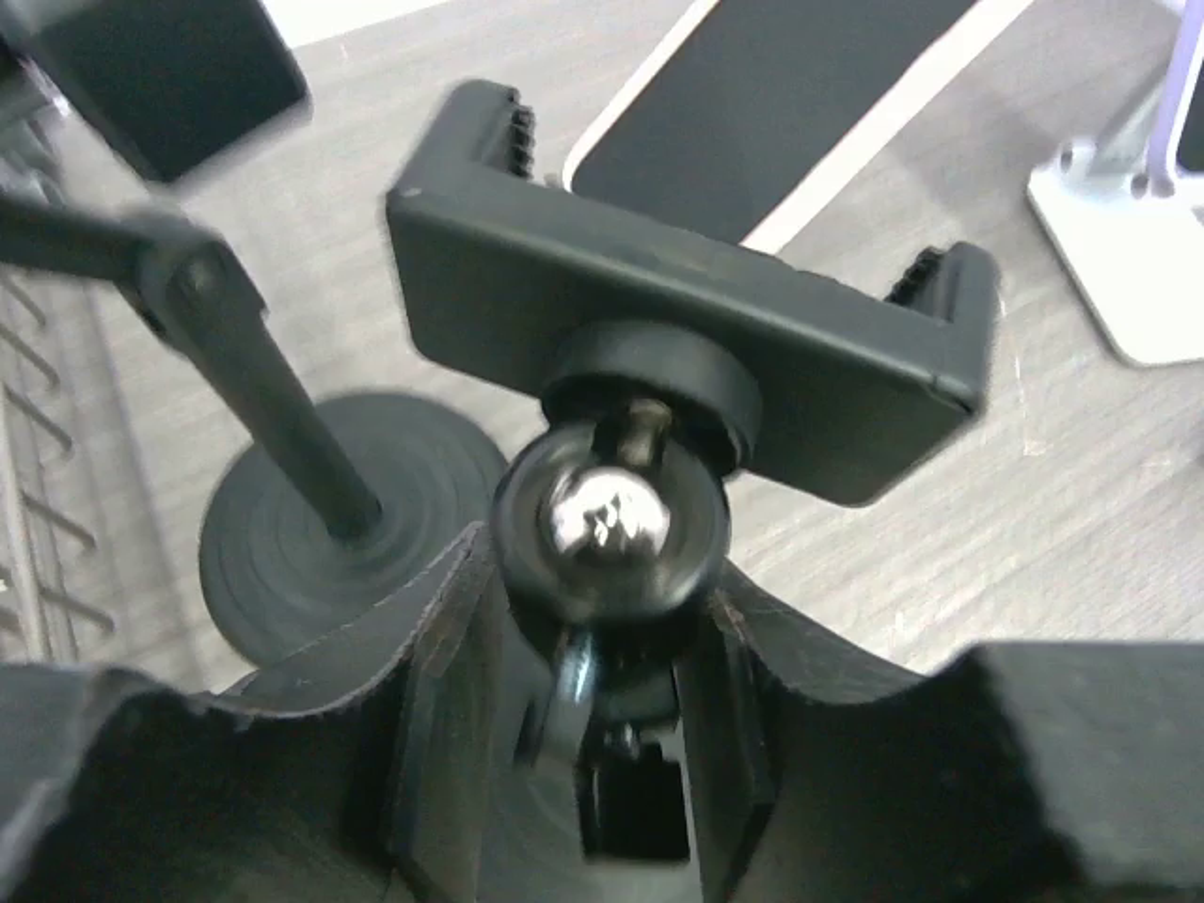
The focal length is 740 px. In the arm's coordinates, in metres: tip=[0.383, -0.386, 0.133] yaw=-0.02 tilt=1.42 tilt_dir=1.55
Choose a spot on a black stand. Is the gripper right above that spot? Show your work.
Black stand: at (399, 456)
Where the gripper would land: (587, 546)
Error right in the image: about -0.067 m
Error up in the image: about 0.074 m
Image right, in the arm's axes = (cos(yaw), sin(yaw)) = (cos(-0.02), sin(-0.02)) = (1.000, -0.020)
Image up, in the arm's axes = (-sin(yaw), cos(yaw)) = (0.020, 1.000)
Move = error right * image right + error up * image up = -0.067 * (1.000, -0.020) + 0.074 * (0.020, 1.000) = (-0.066, 0.075) m
New position = tip + move = (0.383, -0.386) + (-0.066, 0.075) = (0.317, -0.311) m
Distance to move = sqrt((-0.066)^2 + 0.075^2) = 0.100 m
Lined up (within 0.02 m)? 0.100 >= 0.02, so no
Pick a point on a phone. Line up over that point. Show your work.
Phone: at (762, 102)
Where the gripper would land: (587, 546)
Error right in the image: about 0.050 m
Error up in the image: about 0.136 m
Image right, in the arm's axes = (cos(yaw), sin(yaw)) = (cos(-0.02), sin(-0.02)) = (1.000, -0.020)
Image up, in the arm's axes = (-sin(yaw), cos(yaw)) = (0.020, 1.000)
Move = error right * image right + error up * image up = 0.050 * (1.000, -0.020) + 0.136 * (0.020, 1.000) = (0.053, 0.135) m
New position = tip + move = (0.383, -0.386) + (0.053, 0.135) = (0.436, -0.251) m
Distance to move = sqrt(0.053^2 + 0.135^2) = 0.145 m
Lined up to begin with (within 0.02 m)? 0.145 >= 0.02, so no
